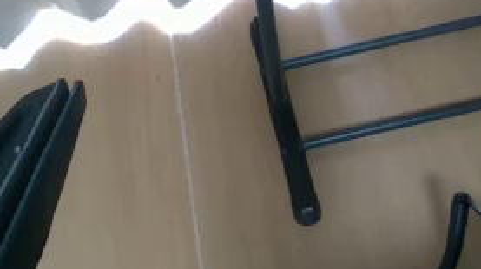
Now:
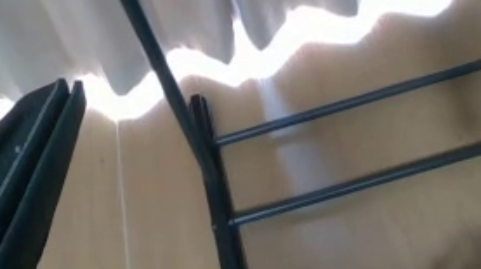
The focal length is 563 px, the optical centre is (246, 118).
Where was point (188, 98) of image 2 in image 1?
[250, 18]
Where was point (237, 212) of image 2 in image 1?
[303, 137]
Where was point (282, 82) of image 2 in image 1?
[345, 6]
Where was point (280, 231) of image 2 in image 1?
[349, 159]
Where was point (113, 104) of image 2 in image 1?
[169, 17]
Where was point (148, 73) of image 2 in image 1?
out of view
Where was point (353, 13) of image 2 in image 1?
out of view
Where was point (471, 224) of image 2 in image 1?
out of view
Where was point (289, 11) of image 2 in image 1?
out of view
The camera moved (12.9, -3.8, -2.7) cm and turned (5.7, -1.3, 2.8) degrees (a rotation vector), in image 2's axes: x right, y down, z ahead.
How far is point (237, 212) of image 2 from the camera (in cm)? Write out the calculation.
Match in image 1: (303, 137)
Lens distortion: small
Corrected for the turn = (303, 137) rotated by (-5.7, 1.3, -2.8) degrees = (319, 190)
Shift in x = 319 - 237 = 82 px
Pixels from centre = 319 - 246 = 73 px
Depth = (focal length * move right - pixels from centre * move ahead) / shift = (563 * 12.9 - 73 * (-2.7)) / 82 = (7262.7 - (-197.1)) / 82 = 7459.8 / 82 = 91.0 cm
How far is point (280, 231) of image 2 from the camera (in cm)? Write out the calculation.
Match in image 1: (349, 159)
Lens distortion: small
Corrected for the turn = (349, 159) rotated by (-5.7, 1.3, -2.8) degrees = (367, 211)
Shift in x = 367 - 280 = 87 px
Pixels from centre = 367 - 246 = 121 px
Depth = (focal length * move right - pixels from centre * move ahead) / shift = (563 * 12.9 - 121 * (-2.7)) / 87 = (7262.7 - (-326.7)) / 87 = 7589.4 / 87 = 87.2 cm
